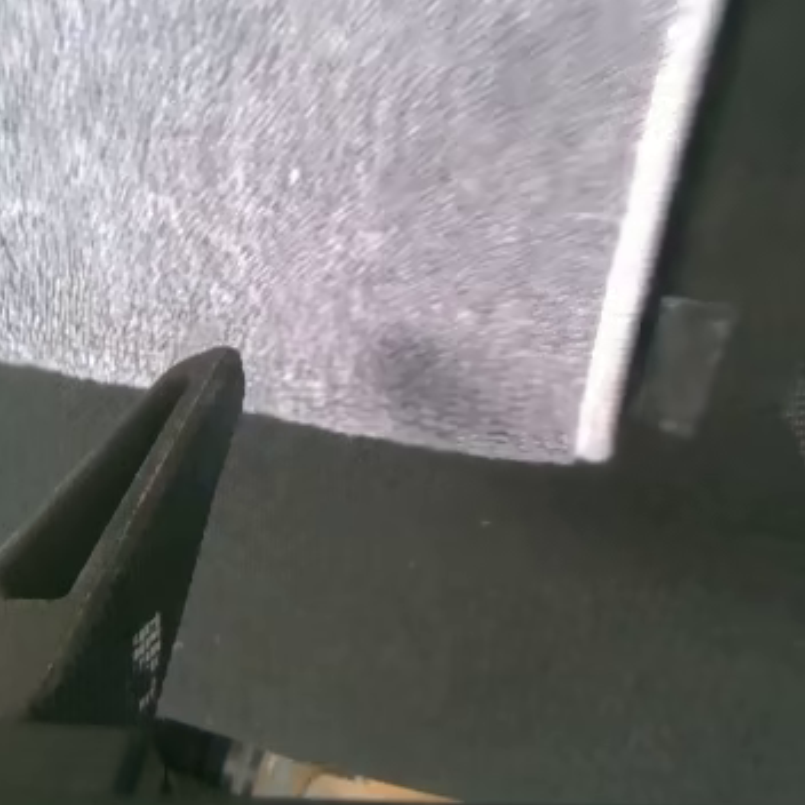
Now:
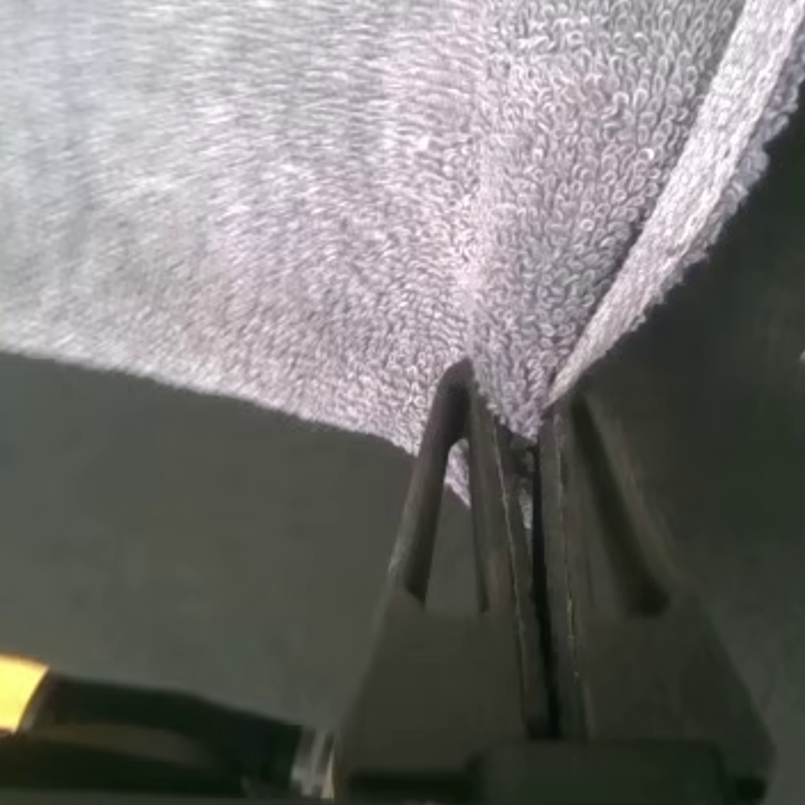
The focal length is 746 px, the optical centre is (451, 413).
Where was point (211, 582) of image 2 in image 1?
hidden
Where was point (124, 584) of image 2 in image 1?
hidden
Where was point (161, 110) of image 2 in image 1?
[22, 154]
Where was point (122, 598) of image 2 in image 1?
hidden
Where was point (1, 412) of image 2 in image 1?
out of view
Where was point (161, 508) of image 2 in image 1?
hidden
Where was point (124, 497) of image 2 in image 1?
[22, 505]
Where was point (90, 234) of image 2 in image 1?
out of view
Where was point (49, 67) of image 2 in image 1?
out of view
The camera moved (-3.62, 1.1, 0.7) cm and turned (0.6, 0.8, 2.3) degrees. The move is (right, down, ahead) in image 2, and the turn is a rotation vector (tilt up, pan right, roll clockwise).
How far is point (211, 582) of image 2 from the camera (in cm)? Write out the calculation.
In image 1: hidden, so can't triangulate
Depth: about 22.1 cm
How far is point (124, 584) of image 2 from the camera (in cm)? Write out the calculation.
In image 1: hidden, so can't triangulate
Depth: about 22.8 cm
